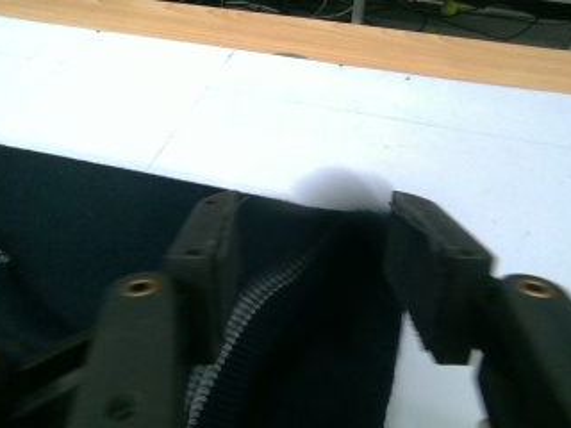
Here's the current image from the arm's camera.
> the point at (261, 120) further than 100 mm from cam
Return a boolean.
true
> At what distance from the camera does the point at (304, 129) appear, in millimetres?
Looks like 227 mm.
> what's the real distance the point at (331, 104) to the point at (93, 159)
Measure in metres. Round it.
Just about 0.14 m.
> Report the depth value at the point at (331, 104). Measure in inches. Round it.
About 9 in from the camera.
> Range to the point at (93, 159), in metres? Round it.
0.22 m or so.
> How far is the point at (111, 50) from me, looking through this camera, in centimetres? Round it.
29 cm or so.
